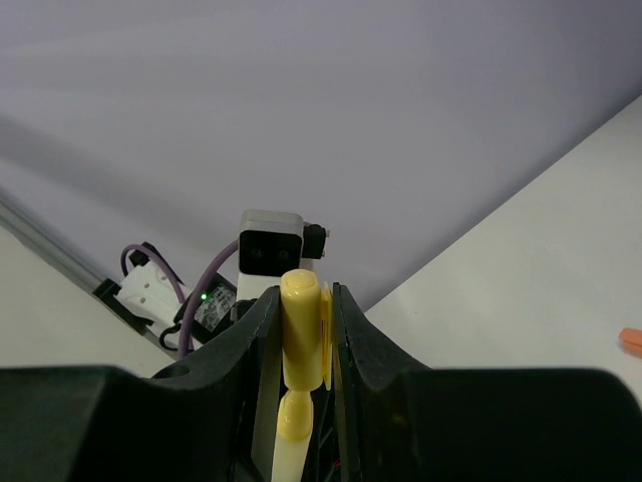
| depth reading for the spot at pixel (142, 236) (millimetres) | 728 |
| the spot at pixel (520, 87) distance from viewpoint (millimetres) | 653 |
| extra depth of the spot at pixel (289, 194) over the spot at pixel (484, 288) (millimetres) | 117 |
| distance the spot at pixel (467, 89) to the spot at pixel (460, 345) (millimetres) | 414 |
